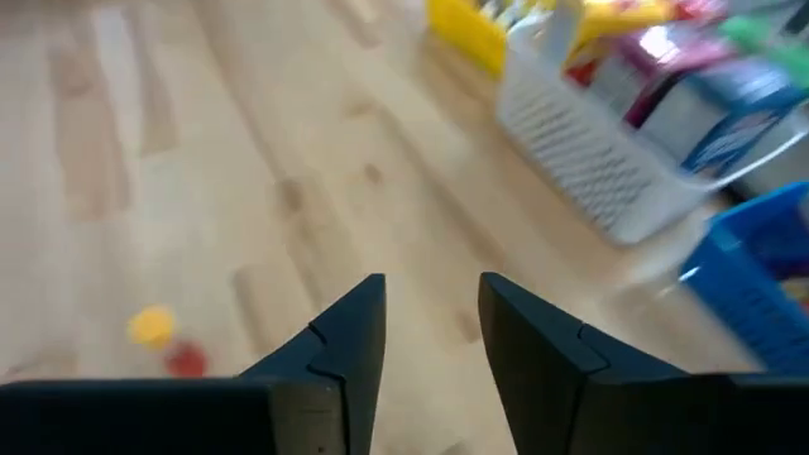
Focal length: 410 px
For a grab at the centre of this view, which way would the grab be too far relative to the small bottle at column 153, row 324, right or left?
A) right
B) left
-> A)
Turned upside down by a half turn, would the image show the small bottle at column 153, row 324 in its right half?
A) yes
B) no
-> A)
